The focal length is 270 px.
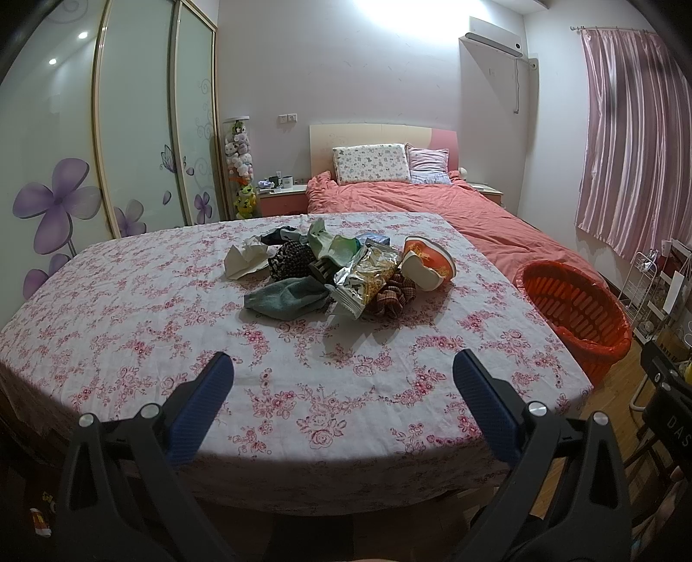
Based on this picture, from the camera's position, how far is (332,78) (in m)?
1.903

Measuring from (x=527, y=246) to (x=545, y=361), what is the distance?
1159 millimetres

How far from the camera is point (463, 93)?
80.63 inches

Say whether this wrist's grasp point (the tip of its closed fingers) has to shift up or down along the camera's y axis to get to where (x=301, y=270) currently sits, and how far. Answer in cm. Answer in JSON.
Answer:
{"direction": "up", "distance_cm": 5.2}

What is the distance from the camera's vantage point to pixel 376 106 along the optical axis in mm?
2088

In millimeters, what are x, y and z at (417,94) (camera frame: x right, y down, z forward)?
(692, -1831, 2050)

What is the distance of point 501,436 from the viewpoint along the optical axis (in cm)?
6.7

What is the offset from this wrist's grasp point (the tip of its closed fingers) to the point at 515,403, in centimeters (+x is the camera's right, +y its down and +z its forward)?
(5.8, 0.6, -6.0)

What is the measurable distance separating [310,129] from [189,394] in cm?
247.1

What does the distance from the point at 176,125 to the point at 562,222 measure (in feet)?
11.708

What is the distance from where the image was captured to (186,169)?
1486mm

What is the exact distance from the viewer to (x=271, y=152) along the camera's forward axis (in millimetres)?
2189

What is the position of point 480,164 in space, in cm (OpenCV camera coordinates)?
(148.7, -131.0, 247.2)

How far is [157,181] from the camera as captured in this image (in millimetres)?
1180

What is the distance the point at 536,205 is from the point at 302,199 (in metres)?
2.653

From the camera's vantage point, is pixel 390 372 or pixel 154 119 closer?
pixel 390 372

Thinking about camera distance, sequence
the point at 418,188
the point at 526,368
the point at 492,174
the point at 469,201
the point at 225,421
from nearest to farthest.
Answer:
the point at 225,421 → the point at 526,368 → the point at 469,201 → the point at 418,188 → the point at 492,174

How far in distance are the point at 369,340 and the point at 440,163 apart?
246.1 centimetres

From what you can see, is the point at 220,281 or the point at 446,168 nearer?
the point at 220,281

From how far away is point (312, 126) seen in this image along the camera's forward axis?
207.6 cm

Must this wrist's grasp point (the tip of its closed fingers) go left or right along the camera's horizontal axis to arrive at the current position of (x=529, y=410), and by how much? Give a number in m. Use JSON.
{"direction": "right", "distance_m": 0.059}

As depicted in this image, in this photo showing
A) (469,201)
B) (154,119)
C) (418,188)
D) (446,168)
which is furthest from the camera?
(446,168)

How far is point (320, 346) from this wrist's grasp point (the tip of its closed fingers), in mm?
152

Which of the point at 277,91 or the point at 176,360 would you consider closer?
the point at 176,360

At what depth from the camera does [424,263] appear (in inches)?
13.25

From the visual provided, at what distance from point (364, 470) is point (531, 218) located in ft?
11.256

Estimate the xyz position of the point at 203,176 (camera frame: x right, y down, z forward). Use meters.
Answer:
(-1.145, -0.860, 1.807)
